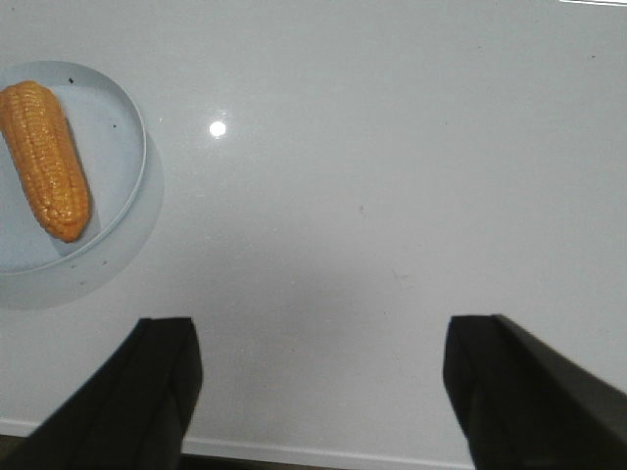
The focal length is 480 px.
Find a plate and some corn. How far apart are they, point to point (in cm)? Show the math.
Plate: pixel (103, 117), depth ≈ 41.0 cm
Corn: pixel (33, 124), depth ≈ 35.9 cm
Gap in the image plane ≈ 3.4 cm
Depth gap = 41.0 - 35.9 = 5.1 cm
Total distance = √(gap in the image plane² + depth gap²) = √(3.4² + 5.1²) = 6.1 cm
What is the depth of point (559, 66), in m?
0.422
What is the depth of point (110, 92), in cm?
41.3
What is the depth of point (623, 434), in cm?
6.6
